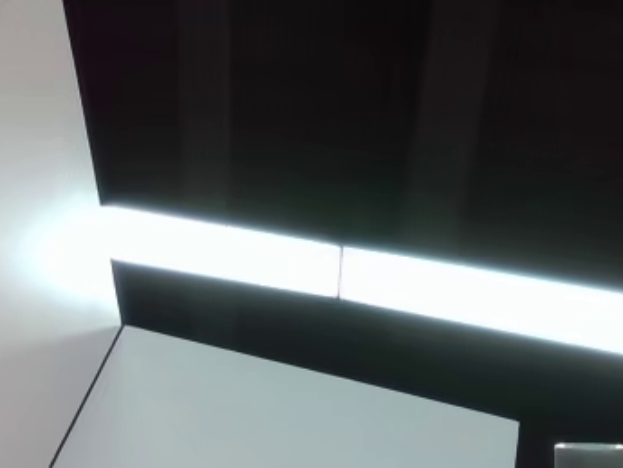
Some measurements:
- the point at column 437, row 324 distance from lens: 3.66 metres
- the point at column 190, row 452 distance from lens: 1.01 metres
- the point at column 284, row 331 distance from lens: 3.94 metres
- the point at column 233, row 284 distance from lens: 3.92 metres
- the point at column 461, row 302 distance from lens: 3.30 metres
